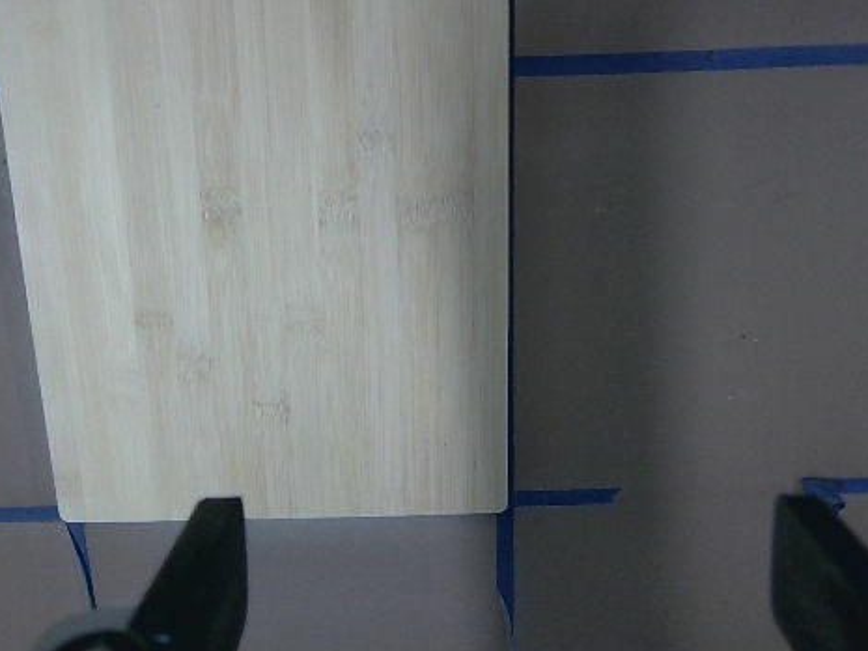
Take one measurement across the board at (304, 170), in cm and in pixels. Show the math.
True size ≈ 24.3 cm
Opposite edges: (13, 203), (509, 148)
Apparent size = √((509 - 13)² + (203 - 148)²) = 499 px
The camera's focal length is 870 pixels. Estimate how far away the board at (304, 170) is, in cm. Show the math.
Distance from the camera = focal length · true size / apparent size = 870 · 24.3 / 499 = 42.4 cm
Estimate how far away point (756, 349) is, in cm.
45.7
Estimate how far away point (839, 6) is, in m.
0.41
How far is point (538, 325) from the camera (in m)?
0.45
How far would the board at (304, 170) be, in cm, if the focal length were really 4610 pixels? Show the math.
Distance from the camera = focal length · true size / apparent size = 4610 · 24.3 / 499 = 224.5 cm
